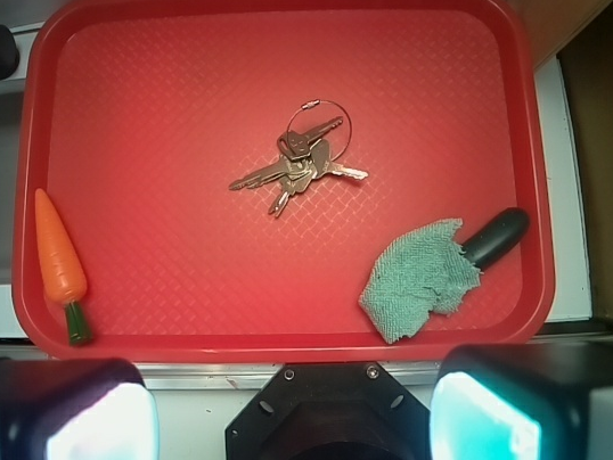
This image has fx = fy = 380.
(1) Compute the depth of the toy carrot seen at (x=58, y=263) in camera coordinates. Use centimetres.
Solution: Approx. 27.0 cm.
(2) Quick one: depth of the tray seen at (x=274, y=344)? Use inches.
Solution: Approx. 10.8 in.
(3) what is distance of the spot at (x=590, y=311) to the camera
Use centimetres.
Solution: Approx. 30.0 cm.
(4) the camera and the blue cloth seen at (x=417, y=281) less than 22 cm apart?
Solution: Nope.
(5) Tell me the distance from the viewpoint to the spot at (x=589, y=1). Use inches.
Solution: Approx. 9.3 in.
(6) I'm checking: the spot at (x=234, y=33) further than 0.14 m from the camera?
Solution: Yep.
